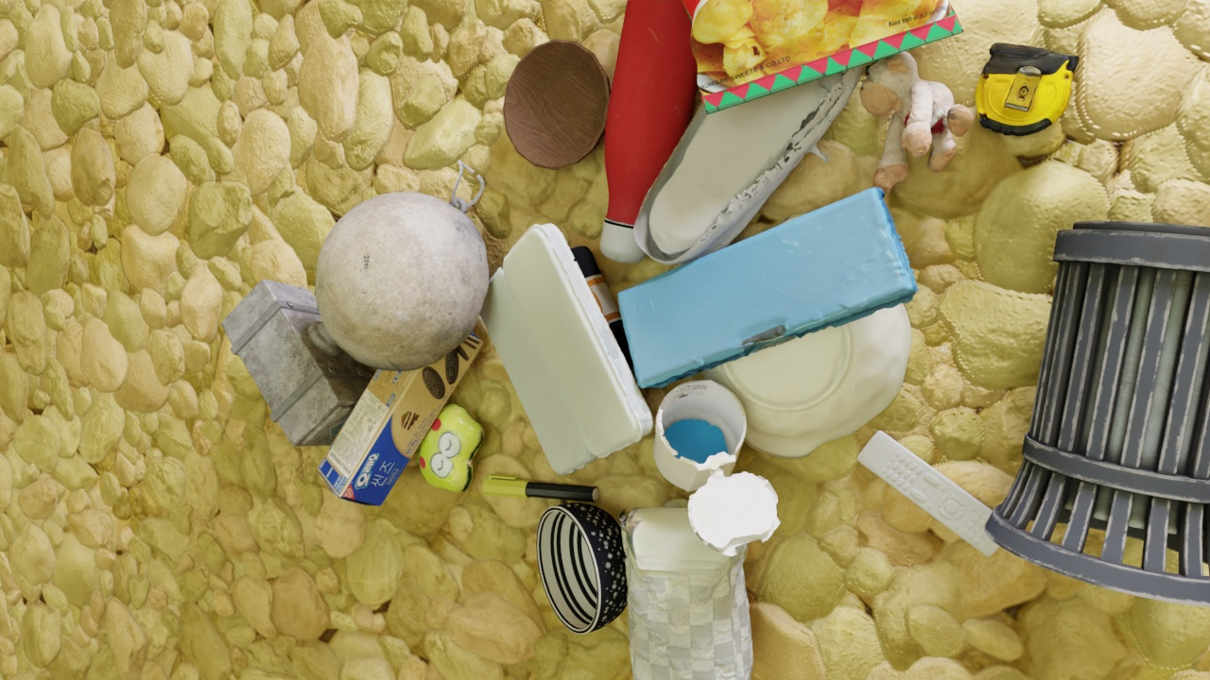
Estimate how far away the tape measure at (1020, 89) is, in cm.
65.2
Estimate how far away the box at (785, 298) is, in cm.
69.6
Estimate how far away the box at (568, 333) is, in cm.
79.8
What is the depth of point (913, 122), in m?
0.632
